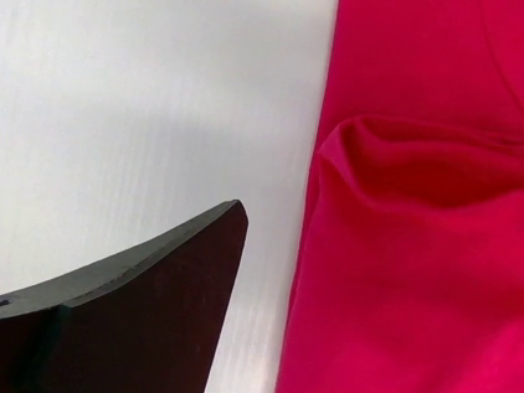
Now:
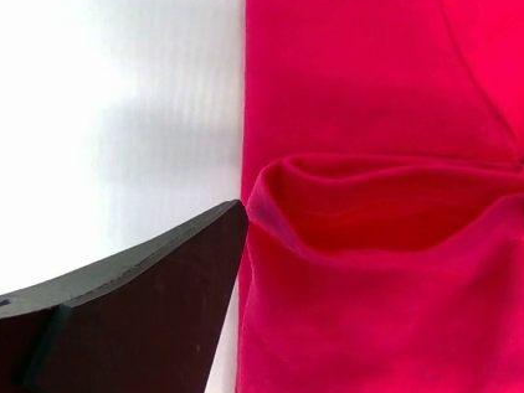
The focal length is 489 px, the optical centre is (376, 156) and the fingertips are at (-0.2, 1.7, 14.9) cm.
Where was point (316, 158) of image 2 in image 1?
[378, 119]
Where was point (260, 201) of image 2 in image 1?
[334, 147]
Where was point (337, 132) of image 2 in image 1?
[394, 100]
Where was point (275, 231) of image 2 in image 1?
[342, 172]
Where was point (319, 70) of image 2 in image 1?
[386, 51]
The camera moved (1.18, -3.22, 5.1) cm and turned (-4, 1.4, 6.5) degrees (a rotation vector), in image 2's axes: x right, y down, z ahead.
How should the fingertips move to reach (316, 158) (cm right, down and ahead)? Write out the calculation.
In image 1: (378, 119)
Lens distortion: small
Corrected for the turn = (378, 119) rotated by (4, -1.4, -6.5) degrees = (360, 85)
Shift in y = 85 - 158 = -73 px
Pixels from centre = 85 - 156 = -71 px
Depth = (focal length * move down - pixels from centre * move ahead) / shift = (489 * (-3.22) - (-71) * 5.1) / (-73) = (-1574.58 - (-362.1)) / (-73) = -1212.48 / (-73) = 16.6 cm
Right of the camera = (x - centre x) * depth / focal length = (316 - 376) * 16.6 / 489 = -2.0 cm
Down from the camera = (y - centre y) * depth / focal length = (158 - 156) * 16.6 / 489 = 0.1 cm
From the fingertips = (right, down, depth) - fingertips = (-2.0, 0.1, 16.6) - (-0.2, 1.7, 14.9) = (-1.8, -1.6, 1.7) cm
Is that point where the fingertips would close? no
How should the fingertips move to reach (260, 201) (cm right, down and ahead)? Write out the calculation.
In image 1: (334, 147)
Lens distortion: small
Corrected for the turn = (334, 147) rotated by (4, -1.4, -6.5) degrees = (319, 118)
Shift in y = 118 - 201 = -83 px
Pixels from centre = 118 - 156 = -38 px
Depth = (focal length * move down - pixels from centre * move ahead) / shift = (489 * (-3.22) - (-38) * 5.1) / (-83) = (-1574.58 - (-193.8)) / (-83) = -1380.78 / (-83) = 16.6 cm
Right of the camera = (x - centre x) * depth / focal length = (260 - 376) * 16.6 / 489 = -3.9 cm
Down from the camera = (y - centre y) * depth / focal length = (201 - 156) * 16.6 / 489 = 1.5 cm
From the fingertips = (right, down, depth) - fingertips = (-3.9, 1.5, 16.6) - (-0.2, 1.7, 14.9) = (-3.7, -0.2, 1.7) cm
Is that point where the fingertips would close? maybe
